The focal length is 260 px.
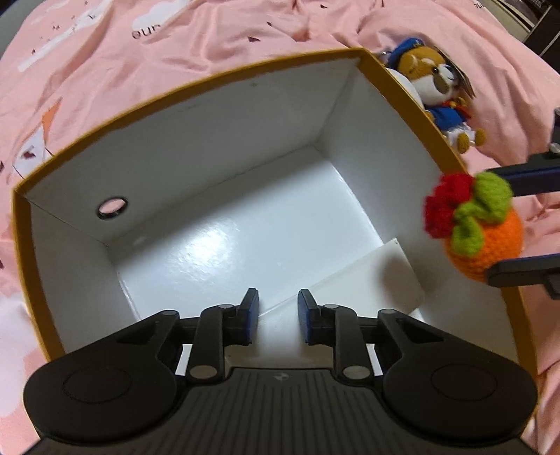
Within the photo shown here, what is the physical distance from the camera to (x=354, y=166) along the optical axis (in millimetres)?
200

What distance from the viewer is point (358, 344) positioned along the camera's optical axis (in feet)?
0.24

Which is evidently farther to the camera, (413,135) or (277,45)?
(277,45)

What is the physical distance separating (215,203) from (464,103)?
0.848 ft

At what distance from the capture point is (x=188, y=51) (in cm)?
23.2

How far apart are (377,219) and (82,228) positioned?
0.22 meters

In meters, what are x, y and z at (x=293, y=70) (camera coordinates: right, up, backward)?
(0.007, 0.085, -0.116)

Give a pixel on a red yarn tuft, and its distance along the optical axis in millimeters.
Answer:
(446, 203), 92 millimeters

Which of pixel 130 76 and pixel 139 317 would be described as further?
pixel 130 76

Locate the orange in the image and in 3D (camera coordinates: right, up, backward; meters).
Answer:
[488, 243], at (0.077, -0.003, -0.074)

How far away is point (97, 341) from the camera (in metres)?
0.06

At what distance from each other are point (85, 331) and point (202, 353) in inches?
3.52

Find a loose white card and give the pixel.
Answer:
[371, 277]

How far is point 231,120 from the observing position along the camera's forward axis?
5.25 inches

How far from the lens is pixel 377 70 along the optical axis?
12.3 centimetres

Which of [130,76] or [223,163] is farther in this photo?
[130,76]

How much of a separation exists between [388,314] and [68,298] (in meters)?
0.15

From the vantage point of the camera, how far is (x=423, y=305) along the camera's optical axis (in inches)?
7.45

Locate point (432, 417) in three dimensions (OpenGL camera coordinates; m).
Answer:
(0.033, -0.039, -0.038)

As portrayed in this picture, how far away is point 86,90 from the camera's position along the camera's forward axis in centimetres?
20.2
